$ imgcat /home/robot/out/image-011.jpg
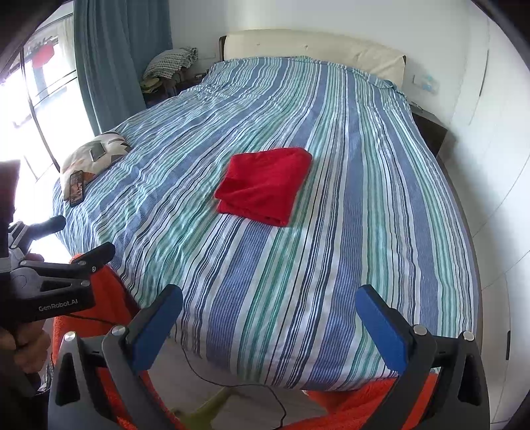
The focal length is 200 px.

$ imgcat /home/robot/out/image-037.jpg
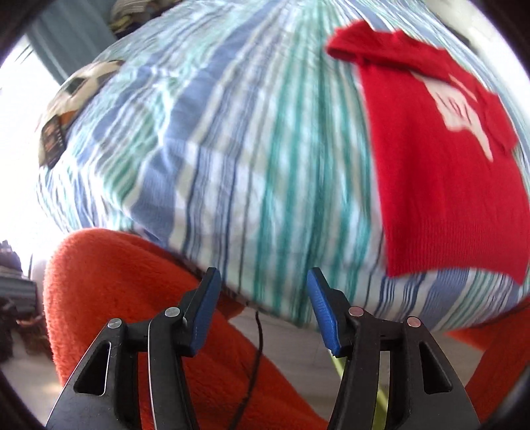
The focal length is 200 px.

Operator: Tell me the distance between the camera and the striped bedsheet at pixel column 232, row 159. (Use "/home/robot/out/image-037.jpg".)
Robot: ~17.4 cm
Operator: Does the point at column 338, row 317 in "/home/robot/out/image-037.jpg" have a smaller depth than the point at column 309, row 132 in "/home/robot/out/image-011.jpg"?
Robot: Yes
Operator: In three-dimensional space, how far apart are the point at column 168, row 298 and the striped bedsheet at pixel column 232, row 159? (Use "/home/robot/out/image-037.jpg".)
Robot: ~12.6 cm
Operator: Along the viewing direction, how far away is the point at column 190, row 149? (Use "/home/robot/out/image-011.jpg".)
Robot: ~65.3 cm
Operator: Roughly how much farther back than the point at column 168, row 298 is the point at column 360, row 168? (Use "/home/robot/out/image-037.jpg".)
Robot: ~2.3 cm
